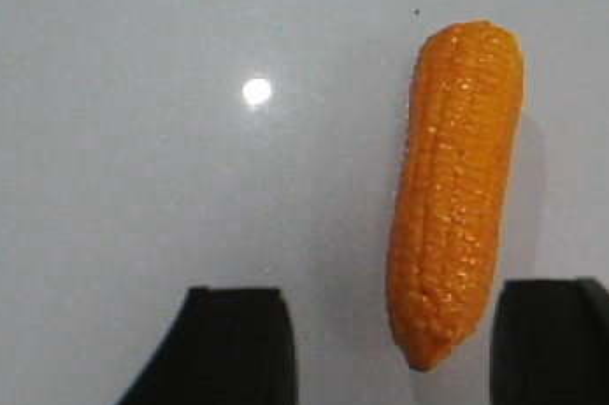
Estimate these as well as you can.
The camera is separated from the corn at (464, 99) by 32.2 cm.
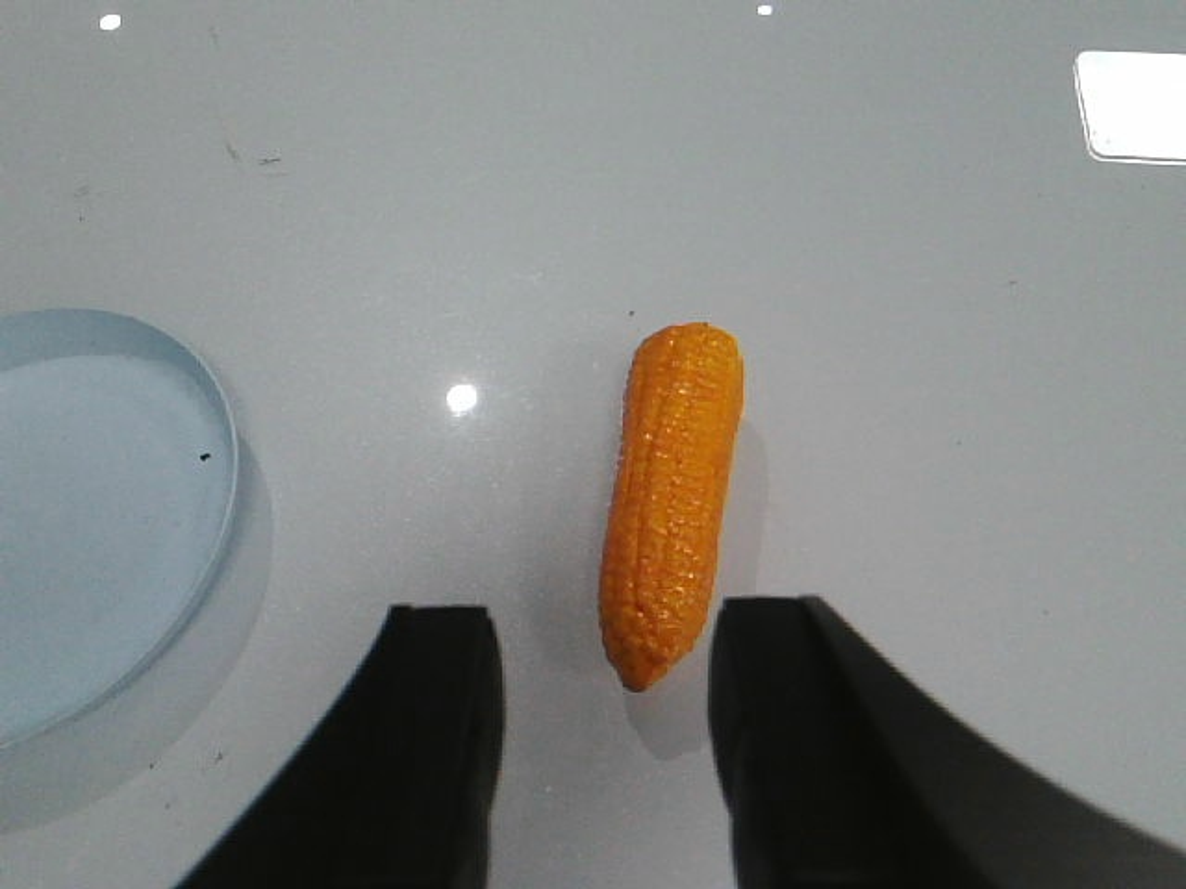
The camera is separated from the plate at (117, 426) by 38.4 cm.
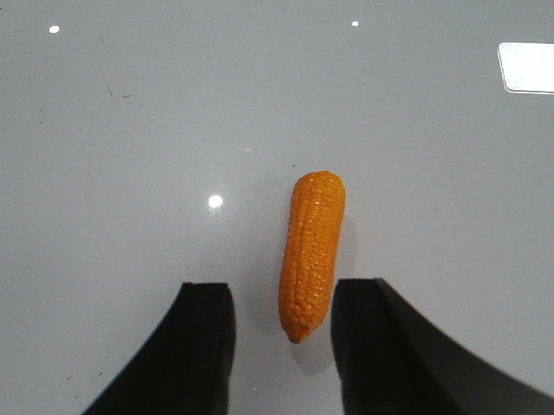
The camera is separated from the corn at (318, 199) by 33.1 cm.
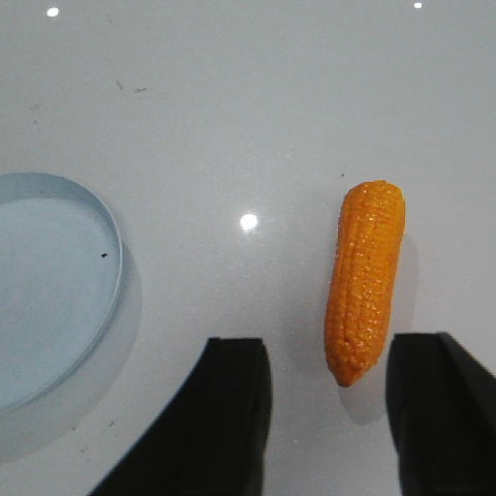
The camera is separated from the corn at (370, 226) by 32.2 cm.
